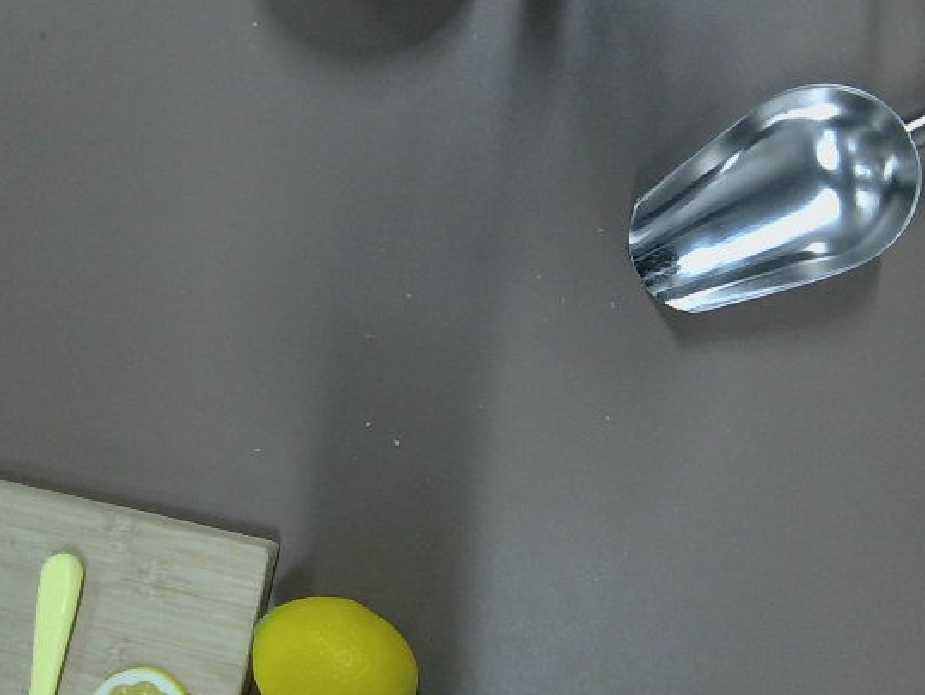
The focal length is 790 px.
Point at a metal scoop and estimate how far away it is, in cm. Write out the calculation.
Position in the image: (802, 193)
Edge pixels: (818, 85), (871, 257)
Apparent size = √((871 − 818)² + (257 − 85)²) = 180 px
Real size ≈ 9.2 cm
Distance from the camera = focal length × real size ÷ apparent size = 790 × 9.2 ÷ 180 = 40.4 cm
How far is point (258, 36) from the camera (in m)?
0.470
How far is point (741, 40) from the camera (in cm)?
45.3
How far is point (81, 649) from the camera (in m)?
0.426
